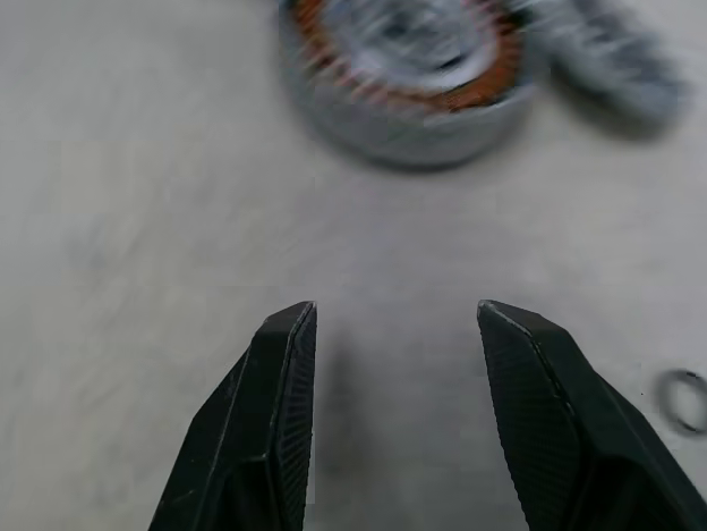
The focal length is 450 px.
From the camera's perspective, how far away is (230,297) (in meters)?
0.120

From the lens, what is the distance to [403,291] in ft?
0.409

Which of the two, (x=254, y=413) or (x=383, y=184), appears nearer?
(x=254, y=413)

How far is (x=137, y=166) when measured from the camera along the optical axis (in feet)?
0.433

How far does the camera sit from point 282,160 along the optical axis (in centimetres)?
14.1

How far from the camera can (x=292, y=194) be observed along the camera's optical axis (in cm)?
13.6

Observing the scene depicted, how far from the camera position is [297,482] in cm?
7.2

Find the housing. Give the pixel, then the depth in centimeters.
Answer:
(408,75), 13.4 centimeters

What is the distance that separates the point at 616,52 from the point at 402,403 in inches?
5.65

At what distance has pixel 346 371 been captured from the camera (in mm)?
112

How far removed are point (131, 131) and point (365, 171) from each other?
0.241 feet

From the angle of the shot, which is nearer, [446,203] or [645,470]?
[645,470]

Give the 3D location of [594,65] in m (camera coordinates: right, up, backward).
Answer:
(0.083, 0.069, -0.154)

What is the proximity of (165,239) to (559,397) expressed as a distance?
10.5 centimetres

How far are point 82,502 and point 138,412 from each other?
0.070 ft

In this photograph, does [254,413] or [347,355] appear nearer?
[254,413]

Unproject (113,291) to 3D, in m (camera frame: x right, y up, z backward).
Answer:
(-0.064, -0.007, -0.117)

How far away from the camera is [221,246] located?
0.126 meters
